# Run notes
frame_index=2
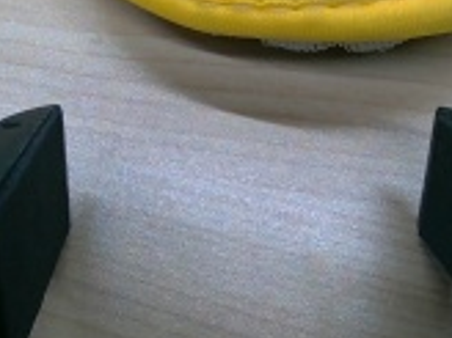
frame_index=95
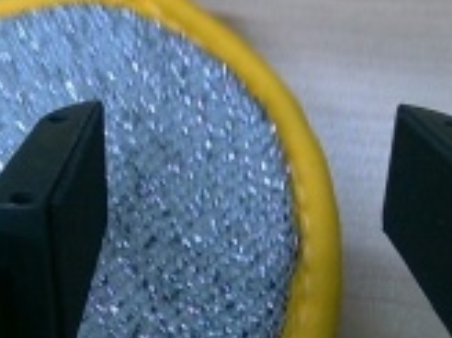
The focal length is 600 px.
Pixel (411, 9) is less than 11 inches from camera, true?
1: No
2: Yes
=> 2
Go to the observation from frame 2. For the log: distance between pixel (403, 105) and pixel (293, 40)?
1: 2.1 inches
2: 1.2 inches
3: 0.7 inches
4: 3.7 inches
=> 2
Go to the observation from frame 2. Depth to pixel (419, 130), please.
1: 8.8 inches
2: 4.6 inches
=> 2
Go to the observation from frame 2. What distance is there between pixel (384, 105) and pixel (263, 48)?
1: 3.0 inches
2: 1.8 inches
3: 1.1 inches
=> 3
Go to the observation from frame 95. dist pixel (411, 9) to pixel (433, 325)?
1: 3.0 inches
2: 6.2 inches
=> 1
